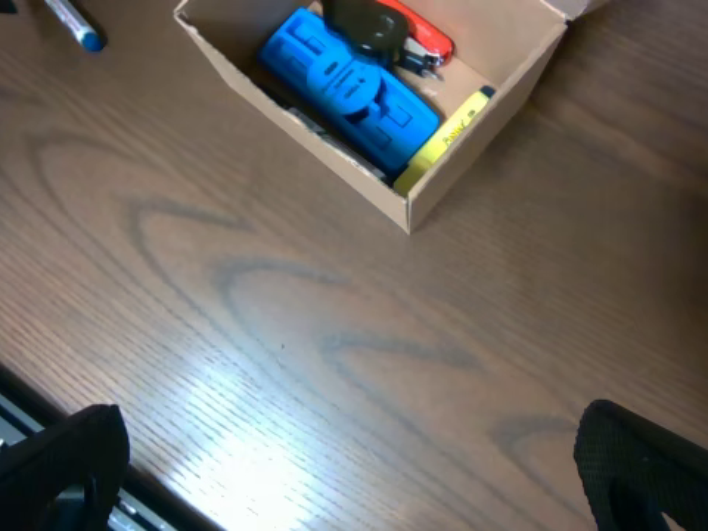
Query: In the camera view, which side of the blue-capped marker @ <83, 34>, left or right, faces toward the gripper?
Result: Right
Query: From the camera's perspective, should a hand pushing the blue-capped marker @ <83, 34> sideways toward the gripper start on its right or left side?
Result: Left
